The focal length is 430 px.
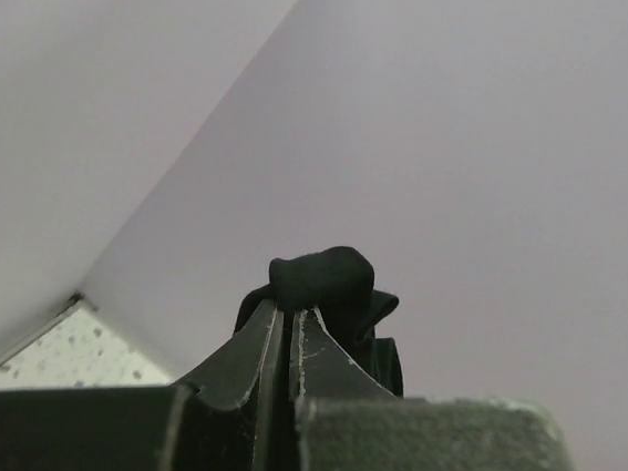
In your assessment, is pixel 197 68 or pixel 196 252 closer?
pixel 197 68

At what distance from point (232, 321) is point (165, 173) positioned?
325mm

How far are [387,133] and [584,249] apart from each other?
0.418 m

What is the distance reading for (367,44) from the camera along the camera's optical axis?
28.31 inches

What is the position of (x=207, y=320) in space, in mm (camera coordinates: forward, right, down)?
(898, -221, 177)

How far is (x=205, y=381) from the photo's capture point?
3.01 inches

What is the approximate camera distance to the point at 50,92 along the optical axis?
39.6 cm

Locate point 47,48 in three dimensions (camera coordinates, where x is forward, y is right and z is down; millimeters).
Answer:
(356, -223, -156)

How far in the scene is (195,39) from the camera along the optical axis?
55.6cm

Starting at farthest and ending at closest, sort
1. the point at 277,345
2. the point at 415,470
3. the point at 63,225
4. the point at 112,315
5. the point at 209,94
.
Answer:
the point at 112,315 > the point at 209,94 > the point at 63,225 > the point at 277,345 > the point at 415,470

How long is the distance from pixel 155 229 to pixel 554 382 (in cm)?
85.5

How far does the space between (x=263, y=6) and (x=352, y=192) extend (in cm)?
34.0

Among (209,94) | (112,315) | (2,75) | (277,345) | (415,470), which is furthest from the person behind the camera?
(112,315)

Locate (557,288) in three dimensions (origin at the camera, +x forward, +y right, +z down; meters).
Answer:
(0.806, 0.459, 0.100)

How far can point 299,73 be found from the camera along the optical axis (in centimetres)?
74.4

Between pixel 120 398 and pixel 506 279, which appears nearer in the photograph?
pixel 120 398

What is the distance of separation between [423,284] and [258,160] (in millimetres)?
392

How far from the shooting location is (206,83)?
2.250 ft

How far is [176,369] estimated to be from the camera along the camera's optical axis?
0.928 meters

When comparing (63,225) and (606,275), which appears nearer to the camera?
(63,225)

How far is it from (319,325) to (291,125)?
2.283 feet

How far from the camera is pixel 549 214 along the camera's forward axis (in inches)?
30.19

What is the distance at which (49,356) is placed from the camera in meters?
0.751
